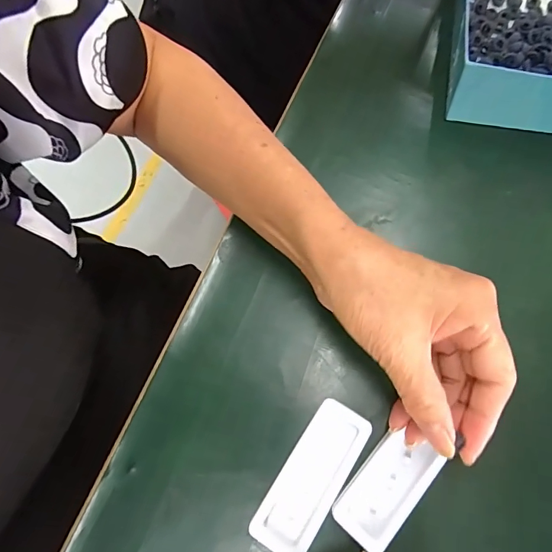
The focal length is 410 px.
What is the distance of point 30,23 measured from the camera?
214 mm

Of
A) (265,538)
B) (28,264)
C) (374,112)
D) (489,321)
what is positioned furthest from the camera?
(374,112)

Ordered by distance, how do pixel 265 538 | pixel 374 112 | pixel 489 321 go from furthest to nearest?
pixel 374 112, pixel 265 538, pixel 489 321

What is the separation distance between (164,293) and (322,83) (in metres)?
0.28

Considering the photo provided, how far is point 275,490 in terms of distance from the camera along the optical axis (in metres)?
0.25

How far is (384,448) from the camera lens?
24.2 centimetres

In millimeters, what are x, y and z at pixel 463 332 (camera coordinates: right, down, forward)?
(94, 28, 188)

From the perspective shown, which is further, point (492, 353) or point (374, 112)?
point (374, 112)

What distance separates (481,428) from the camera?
0.620ft

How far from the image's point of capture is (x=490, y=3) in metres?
0.35

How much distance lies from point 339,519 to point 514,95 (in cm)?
31.6

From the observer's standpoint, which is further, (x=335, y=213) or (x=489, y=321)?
(x=335, y=213)

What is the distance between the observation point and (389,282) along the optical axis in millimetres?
194

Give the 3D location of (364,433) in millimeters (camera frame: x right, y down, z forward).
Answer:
(57, 98, 247)

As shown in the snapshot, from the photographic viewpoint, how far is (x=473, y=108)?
11.95 inches

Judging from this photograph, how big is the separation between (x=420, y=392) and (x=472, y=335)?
0.124ft

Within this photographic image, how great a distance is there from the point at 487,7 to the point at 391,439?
15.51 inches

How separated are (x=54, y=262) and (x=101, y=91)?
0.10 m

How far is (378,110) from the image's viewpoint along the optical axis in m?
0.44

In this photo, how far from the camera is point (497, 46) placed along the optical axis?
1.085 feet

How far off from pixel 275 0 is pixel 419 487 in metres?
0.50

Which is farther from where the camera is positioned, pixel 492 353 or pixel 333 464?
pixel 333 464

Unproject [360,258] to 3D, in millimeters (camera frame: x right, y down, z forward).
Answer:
(44, -9, 198)
